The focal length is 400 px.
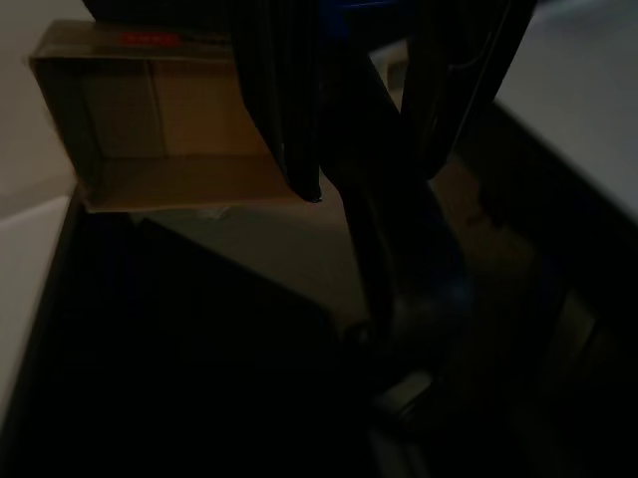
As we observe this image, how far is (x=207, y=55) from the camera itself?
577mm

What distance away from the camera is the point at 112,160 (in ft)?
2.518

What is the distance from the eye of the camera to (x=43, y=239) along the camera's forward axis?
67.3 cm

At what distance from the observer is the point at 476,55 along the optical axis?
6.9 cm

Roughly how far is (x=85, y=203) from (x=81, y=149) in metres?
0.089

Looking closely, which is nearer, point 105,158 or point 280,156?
point 280,156

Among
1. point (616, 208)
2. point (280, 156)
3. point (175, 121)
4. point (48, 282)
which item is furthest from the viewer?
point (175, 121)

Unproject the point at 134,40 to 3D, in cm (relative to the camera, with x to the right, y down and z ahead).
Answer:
(-27.7, -30.1, 58.4)

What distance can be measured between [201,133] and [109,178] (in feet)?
0.639

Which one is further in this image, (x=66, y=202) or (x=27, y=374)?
(x=66, y=202)

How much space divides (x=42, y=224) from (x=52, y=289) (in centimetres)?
18.7

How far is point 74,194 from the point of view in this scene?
2.422ft

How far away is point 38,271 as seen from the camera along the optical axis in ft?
2.029

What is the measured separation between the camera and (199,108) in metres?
0.756

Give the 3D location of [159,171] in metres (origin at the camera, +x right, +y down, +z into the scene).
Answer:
(-0.314, -0.138, 0.774)

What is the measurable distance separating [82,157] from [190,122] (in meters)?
0.211

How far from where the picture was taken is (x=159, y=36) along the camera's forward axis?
2.009 ft

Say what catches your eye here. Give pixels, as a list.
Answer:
- blue handle [349, 15]
